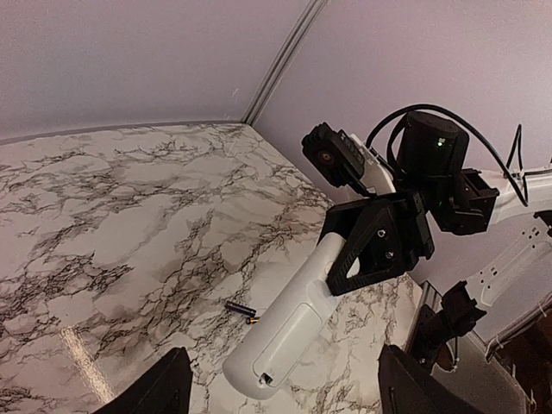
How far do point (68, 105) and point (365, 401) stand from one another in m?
0.730

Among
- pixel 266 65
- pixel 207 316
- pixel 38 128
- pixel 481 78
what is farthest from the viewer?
pixel 266 65

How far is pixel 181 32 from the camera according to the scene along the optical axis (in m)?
0.514

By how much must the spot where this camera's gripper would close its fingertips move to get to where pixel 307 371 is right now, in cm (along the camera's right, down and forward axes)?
(3.5, 16.5, 26.7)

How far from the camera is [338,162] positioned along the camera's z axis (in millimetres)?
235

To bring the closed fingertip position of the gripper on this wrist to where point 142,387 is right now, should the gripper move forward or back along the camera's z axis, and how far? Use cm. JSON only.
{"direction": "back", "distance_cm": 2.9}

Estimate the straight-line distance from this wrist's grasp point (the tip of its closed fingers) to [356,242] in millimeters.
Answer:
139

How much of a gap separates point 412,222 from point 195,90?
63.4cm

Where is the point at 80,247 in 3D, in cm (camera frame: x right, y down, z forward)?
(-26.2, 4.6, 31.7)

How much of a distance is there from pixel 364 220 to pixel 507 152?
0.582 metres

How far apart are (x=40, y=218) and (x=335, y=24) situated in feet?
2.705

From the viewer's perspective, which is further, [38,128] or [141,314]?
[38,128]

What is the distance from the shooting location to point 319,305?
202 mm

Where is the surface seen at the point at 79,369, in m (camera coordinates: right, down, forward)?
(-0.206, 0.160, 0.218)

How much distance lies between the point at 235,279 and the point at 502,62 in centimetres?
74.7

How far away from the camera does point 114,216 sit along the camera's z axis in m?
0.383

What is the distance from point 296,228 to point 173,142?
1.065ft

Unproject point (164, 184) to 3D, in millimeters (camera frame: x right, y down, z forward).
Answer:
(-208, -51, 488)

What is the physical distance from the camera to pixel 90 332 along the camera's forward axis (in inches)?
9.99

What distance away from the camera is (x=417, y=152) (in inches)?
10.57

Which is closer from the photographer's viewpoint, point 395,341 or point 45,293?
point 45,293

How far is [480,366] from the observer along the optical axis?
55.4cm

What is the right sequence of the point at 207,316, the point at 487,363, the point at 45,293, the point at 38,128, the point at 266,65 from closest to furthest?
the point at 45,293 → the point at 207,316 → the point at 38,128 → the point at 487,363 → the point at 266,65

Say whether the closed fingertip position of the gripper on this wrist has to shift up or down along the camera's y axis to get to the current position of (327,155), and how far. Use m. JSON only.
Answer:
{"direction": "up", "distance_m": 0.100}

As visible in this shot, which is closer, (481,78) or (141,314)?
(141,314)

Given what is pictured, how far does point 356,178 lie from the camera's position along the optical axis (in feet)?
0.785

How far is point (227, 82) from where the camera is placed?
730mm
